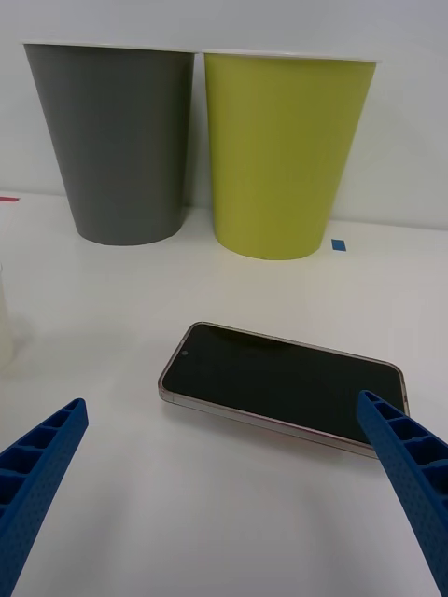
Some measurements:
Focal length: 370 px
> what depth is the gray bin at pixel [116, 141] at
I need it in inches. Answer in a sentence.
The distance from the camera to the gray bin at pixel [116, 141] comes out to 16.5 in.
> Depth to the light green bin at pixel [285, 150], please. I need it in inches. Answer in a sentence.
The camera sees the light green bin at pixel [285, 150] at a depth of 15.7 in.
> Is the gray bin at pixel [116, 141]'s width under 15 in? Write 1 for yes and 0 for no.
1
